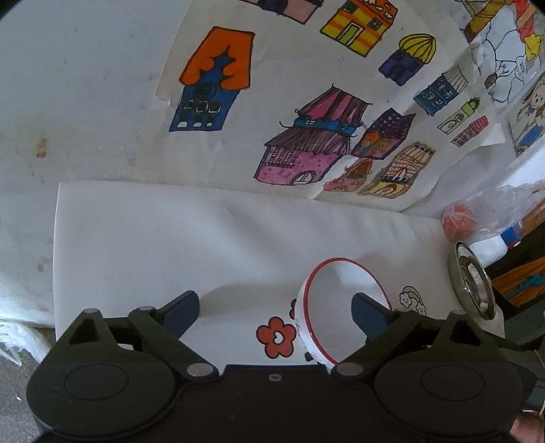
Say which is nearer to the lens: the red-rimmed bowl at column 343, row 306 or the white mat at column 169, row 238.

the white mat

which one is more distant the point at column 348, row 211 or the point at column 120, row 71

the point at column 348, row 211

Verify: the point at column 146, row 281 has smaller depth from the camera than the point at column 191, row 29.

no

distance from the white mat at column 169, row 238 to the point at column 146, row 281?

1.4 in

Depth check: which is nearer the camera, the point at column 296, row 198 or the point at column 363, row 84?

the point at column 363, row 84

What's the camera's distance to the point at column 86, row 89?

4.0 in

